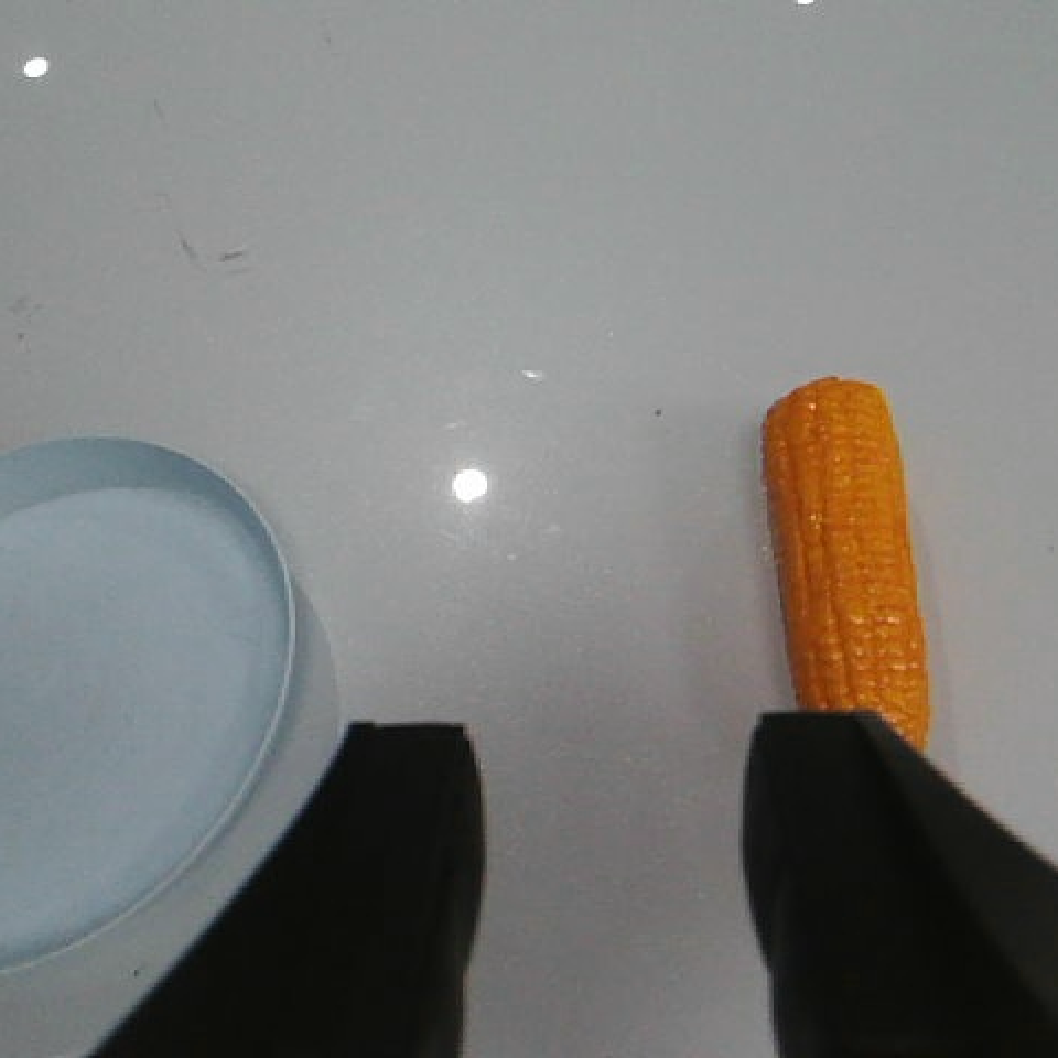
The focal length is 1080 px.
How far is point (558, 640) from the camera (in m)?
0.36
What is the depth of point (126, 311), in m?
0.46
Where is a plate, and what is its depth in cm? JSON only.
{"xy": [25, 682], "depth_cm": 37.9}
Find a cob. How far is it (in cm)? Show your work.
Position in the image: (845, 565)
Edges: (778, 575), (913, 557)
Apparent size = √((913 - 778)² + (575 - 557)²) = 136 px
Actual size ≈ 4.0 cm
Depth = focal length · actual size / apparent size = 1080 · 4.0 / 136 = 31.8 cm
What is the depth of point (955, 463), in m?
0.38
